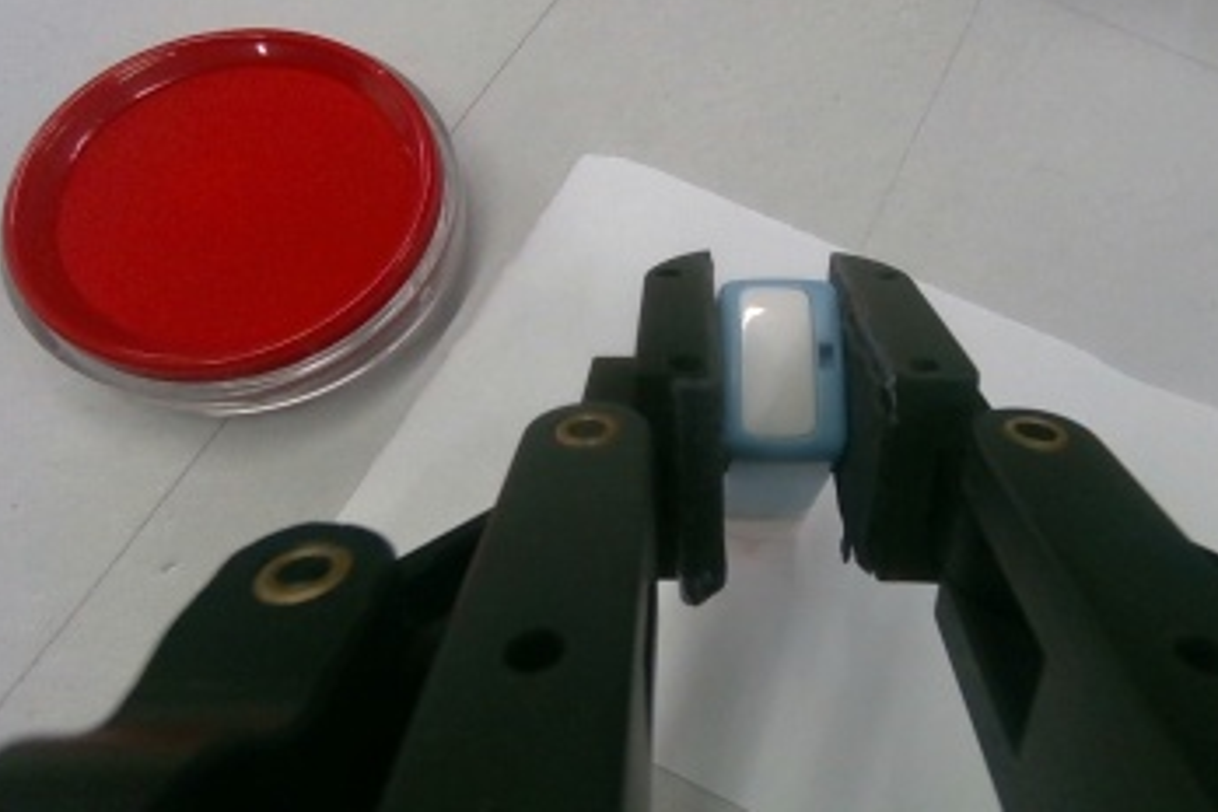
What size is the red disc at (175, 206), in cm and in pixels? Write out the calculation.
Real size ≈ 7.4 cm
Edges: (8, 206), (439, 206)
Apparent size = 439 - 8 = 431 px
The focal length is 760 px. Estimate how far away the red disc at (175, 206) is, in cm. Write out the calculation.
Depth = focal length * real size / apparent size = 760 * 7.4 / 431 = 13.0 cm
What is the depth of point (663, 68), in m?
0.176
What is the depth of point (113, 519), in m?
0.131
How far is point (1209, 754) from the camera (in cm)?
4.6
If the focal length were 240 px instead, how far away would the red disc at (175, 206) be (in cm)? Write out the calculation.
Depth = focal length * real size / apparent size = 240 * 7.4 / 431 = 4.1 cm
